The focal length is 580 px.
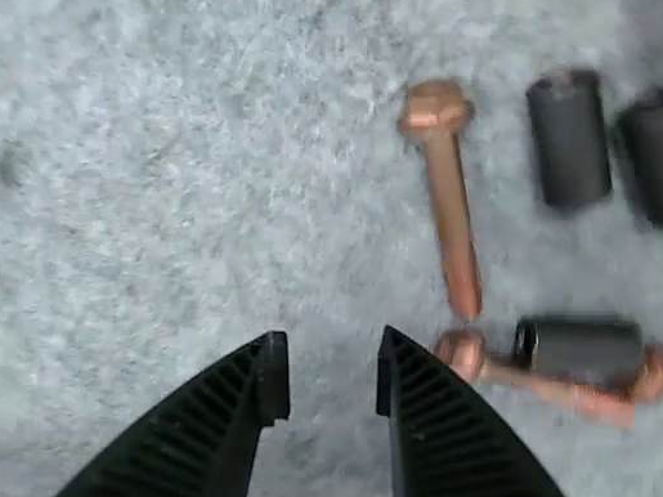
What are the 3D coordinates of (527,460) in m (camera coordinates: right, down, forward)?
(0.031, 0.033, 0.093)

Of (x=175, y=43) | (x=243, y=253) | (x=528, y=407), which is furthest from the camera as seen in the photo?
(x=528, y=407)

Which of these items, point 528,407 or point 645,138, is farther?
point 528,407

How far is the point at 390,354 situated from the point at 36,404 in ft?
0.50

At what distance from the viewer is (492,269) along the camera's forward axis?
18.8cm

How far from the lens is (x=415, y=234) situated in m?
0.18

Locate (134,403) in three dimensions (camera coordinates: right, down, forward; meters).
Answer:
(-0.072, 0.057, 0.212)

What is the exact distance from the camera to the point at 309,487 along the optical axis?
23.0 cm

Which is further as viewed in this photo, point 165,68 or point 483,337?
point 483,337

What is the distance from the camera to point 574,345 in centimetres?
18.6

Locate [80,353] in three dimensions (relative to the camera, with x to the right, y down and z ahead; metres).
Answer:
(-0.088, 0.037, 0.202)

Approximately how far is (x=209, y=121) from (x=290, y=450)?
0.13 meters

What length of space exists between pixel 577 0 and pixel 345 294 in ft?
0.34

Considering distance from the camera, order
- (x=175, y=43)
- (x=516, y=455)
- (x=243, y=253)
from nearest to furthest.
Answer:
(x=516, y=455) → (x=175, y=43) → (x=243, y=253)

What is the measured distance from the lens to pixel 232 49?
0.16 meters

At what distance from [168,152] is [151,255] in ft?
0.12

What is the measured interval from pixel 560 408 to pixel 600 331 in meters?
0.04

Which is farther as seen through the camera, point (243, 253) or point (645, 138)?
point (243, 253)

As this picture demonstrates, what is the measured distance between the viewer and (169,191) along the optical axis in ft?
0.57

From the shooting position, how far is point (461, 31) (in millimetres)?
158

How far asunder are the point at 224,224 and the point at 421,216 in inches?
2.39

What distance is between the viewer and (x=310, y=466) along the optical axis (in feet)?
0.74

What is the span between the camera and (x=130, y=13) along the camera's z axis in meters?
0.15
